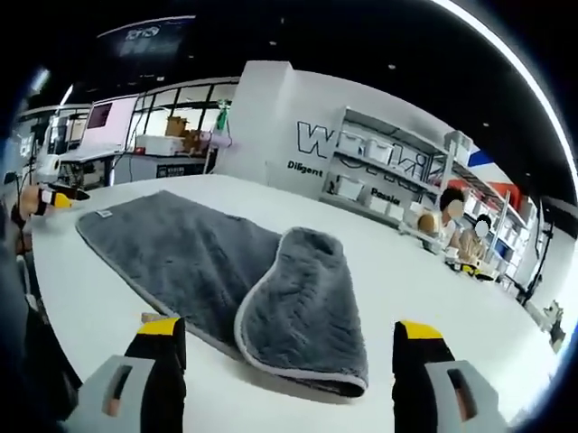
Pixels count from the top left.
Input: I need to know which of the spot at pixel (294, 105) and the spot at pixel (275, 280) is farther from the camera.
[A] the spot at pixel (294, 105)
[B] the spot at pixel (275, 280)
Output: [A] the spot at pixel (294, 105)
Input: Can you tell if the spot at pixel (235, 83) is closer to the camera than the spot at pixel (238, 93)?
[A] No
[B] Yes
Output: [A] No
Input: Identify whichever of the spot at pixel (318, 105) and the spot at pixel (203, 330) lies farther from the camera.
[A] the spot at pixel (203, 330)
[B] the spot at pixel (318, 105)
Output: [B] the spot at pixel (318, 105)
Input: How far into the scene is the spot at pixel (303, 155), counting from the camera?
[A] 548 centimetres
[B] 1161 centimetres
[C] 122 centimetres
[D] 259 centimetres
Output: [D] 259 centimetres
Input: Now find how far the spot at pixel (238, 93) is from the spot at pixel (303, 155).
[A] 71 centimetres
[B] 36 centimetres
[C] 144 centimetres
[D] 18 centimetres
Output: [C] 144 centimetres
